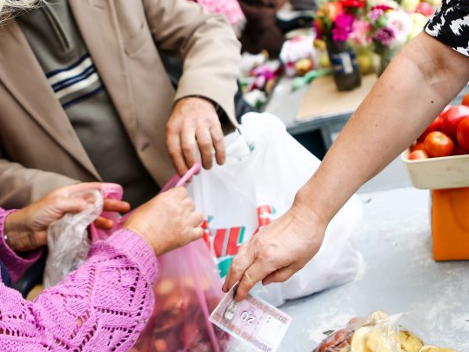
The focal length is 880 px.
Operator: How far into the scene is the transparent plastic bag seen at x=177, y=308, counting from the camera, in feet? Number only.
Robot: 5.1
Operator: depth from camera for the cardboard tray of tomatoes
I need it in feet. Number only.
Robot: 5.0
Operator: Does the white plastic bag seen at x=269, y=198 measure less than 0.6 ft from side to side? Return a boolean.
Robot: False
